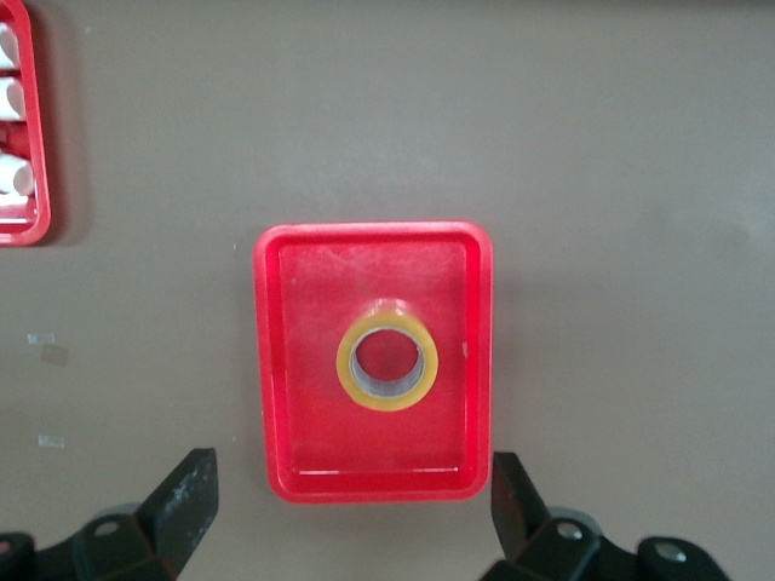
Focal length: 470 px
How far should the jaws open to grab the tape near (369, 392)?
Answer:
11 cm
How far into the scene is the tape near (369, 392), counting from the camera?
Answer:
52 cm
